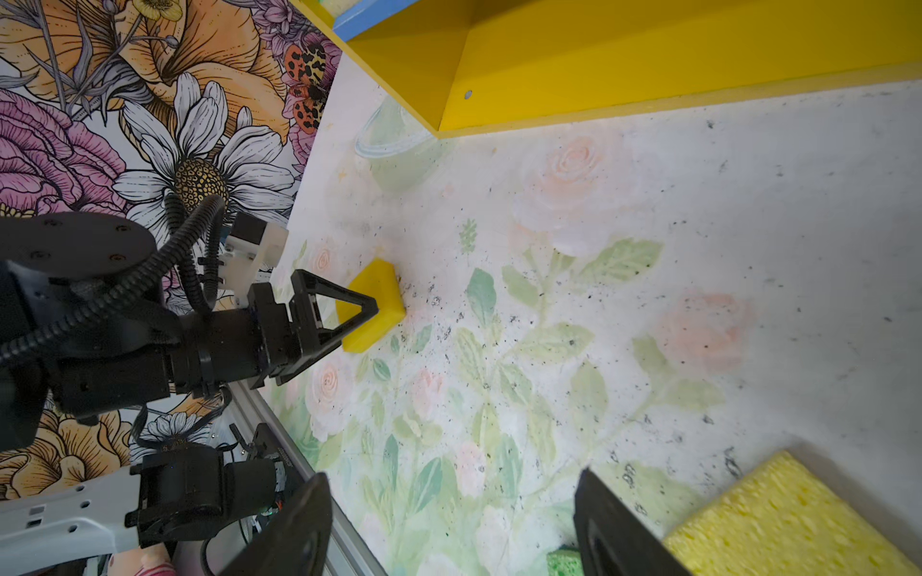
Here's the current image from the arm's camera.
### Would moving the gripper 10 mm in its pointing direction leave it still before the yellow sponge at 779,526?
yes

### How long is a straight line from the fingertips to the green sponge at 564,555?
15.9 cm

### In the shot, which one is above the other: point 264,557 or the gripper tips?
the gripper tips

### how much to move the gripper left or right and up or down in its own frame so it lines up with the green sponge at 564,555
7.2 cm right, 13.2 cm down

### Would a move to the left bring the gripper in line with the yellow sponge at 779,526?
no

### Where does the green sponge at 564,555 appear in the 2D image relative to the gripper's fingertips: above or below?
below

